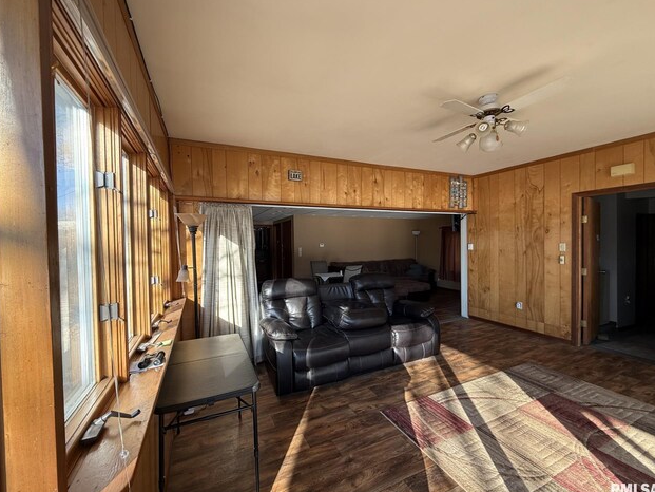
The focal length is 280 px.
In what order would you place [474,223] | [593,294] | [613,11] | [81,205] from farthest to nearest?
[474,223]
[593,294]
[613,11]
[81,205]

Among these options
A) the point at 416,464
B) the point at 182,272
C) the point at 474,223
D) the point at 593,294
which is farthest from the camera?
the point at 474,223

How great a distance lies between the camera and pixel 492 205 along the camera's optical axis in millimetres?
4891

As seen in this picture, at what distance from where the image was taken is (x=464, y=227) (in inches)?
212

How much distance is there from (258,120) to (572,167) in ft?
13.9

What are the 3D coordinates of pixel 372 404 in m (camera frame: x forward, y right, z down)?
(2.53, 0.42, 1.46)

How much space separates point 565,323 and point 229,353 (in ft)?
14.9

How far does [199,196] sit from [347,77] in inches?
85.5

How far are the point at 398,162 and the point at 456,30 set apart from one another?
260 centimetres

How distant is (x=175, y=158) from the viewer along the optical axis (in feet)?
10.5

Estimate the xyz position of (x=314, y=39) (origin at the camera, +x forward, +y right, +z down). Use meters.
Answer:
(1.62, -0.07, -1.20)

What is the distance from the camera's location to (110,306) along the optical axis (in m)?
1.21

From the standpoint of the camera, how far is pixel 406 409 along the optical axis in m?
2.45

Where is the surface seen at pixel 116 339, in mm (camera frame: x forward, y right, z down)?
(1251, -957, 424)

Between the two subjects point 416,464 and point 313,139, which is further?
point 313,139

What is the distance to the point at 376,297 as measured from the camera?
3.93m

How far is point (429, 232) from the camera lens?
29.3 feet

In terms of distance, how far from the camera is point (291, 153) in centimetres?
368

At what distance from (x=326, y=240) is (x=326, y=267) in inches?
39.7

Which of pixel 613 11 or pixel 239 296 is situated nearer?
pixel 613 11

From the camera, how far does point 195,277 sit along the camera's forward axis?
300cm

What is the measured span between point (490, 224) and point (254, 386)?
192 inches
